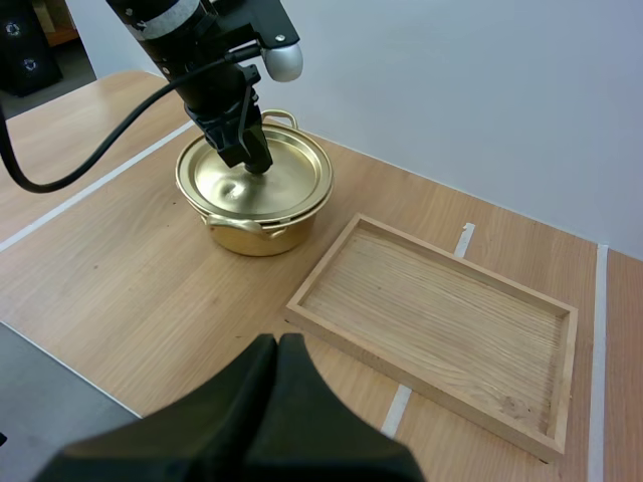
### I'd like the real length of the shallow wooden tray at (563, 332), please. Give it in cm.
Probably 25.9 cm.

